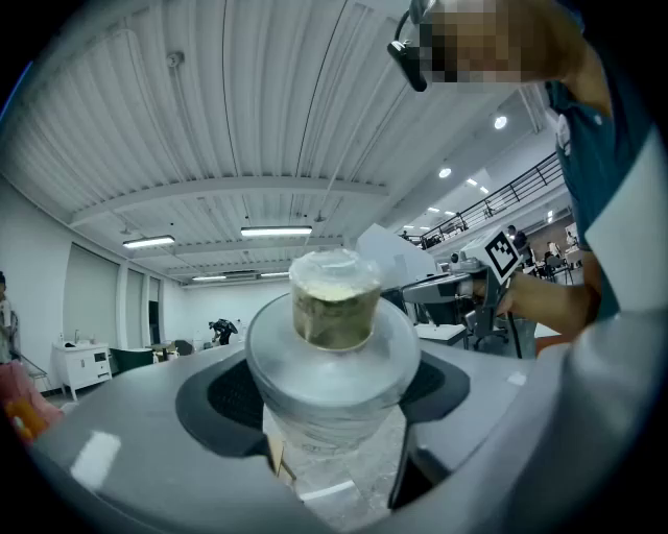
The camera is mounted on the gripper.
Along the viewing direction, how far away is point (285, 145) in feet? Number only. 4.5
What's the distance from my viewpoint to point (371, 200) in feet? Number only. 8.3
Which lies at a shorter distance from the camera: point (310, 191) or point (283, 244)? point (310, 191)
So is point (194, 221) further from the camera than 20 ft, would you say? No.
